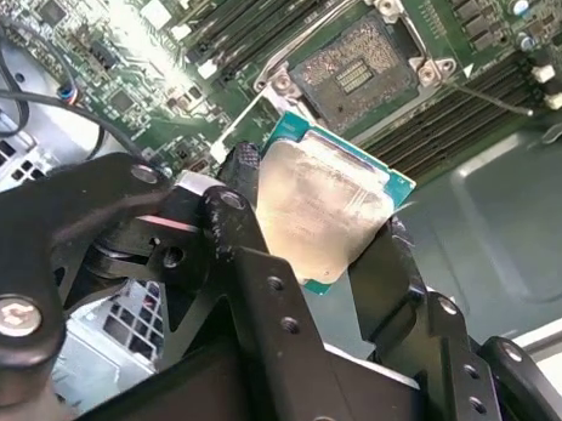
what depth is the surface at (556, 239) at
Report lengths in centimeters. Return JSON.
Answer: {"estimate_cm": 23.3}
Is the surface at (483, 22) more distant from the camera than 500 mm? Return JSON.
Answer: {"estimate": false}
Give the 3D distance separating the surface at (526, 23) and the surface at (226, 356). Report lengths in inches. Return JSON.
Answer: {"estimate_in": 10.8}
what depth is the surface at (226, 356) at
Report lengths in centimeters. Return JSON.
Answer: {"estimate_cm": 7.4}
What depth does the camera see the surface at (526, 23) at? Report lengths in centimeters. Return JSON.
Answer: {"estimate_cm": 27.0}
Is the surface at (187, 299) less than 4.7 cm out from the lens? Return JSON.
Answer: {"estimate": false}
